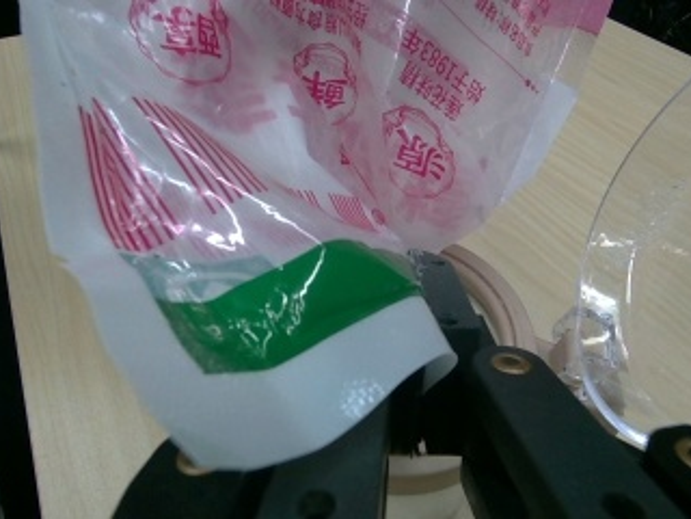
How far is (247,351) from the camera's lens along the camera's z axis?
64 millimetres

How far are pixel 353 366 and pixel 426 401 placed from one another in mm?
22

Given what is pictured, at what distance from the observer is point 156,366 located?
6.2 cm

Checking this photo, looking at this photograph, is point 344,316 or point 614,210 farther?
point 614,210

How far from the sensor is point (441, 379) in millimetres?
82

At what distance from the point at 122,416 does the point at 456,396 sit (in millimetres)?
183

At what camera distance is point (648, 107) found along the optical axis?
0.384 m

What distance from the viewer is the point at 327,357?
0.066 metres

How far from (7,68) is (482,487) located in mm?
511

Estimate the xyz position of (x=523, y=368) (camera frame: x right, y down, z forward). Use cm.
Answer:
(2.9, 1.8, 7.5)

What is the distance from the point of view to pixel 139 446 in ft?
0.669

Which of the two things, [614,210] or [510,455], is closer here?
[510,455]

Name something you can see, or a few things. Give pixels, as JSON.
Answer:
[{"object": "green band", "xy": [275, 301]}]

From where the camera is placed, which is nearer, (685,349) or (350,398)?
(350,398)

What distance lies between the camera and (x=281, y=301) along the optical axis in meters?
0.068

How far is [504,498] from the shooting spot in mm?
69

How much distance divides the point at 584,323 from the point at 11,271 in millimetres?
290

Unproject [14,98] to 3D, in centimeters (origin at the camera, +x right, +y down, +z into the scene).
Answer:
(-26.7, -13.0, 38.6)
